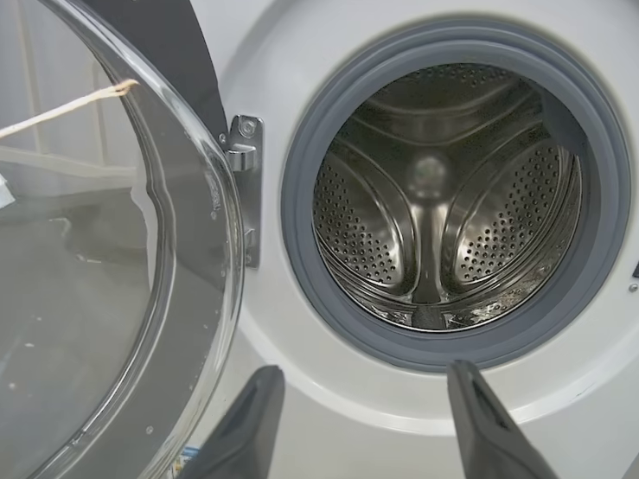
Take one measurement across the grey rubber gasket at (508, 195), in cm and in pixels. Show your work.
Actual size ~ 29.0 cm
Edge pixels: (282, 195), (630, 195)
Size in pixels = 630 - 282 = 348 px
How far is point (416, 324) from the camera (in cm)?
46.1
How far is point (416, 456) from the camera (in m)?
0.459
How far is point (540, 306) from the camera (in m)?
0.408
